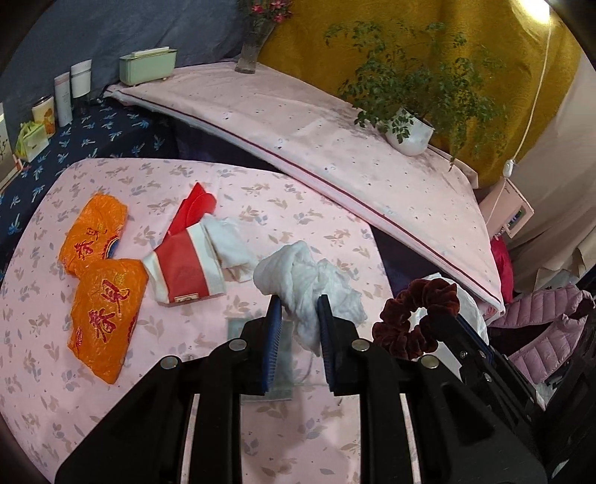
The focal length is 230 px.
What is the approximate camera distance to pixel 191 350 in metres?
0.207

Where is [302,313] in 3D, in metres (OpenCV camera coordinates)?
(0.002, 0.035, 0.108)

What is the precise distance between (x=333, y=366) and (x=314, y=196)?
1.253ft

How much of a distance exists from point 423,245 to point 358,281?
18.3cm

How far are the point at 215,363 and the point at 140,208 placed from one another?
320 millimetres

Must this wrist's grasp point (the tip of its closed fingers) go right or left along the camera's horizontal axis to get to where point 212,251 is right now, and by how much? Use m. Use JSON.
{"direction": "left", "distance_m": 0.097}

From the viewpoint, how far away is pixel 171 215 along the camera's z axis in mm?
297

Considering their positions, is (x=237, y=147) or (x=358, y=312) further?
(x=237, y=147)

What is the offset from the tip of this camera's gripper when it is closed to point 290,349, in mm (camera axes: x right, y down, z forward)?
(-9, 88, 111)

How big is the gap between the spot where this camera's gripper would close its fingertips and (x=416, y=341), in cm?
9.1

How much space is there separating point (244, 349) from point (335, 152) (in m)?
0.498

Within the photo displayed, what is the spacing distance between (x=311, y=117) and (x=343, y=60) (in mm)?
458

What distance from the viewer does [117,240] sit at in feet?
0.781

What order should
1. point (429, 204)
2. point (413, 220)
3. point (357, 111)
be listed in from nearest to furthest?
point (413, 220) → point (429, 204) → point (357, 111)

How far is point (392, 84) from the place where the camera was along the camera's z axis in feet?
1.537

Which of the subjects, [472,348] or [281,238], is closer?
[472,348]

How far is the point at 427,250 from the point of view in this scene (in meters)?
0.408

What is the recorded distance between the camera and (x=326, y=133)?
55.3 centimetres

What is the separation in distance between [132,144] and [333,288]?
0.662 m

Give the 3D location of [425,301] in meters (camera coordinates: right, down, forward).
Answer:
(0.102, 0.048, 0.159)

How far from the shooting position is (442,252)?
40.4 centimetres

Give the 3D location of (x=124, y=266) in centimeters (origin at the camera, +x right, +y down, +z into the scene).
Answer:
(-19.7, 2.8, 20.2)

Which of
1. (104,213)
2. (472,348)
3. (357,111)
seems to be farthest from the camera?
(357,111)

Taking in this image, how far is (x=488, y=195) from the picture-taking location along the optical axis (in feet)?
2.150

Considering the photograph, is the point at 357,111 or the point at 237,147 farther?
the point at 357,111

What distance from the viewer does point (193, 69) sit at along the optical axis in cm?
66.1

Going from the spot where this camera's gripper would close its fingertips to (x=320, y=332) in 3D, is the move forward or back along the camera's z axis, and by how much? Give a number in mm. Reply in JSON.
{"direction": "back", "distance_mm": 28}
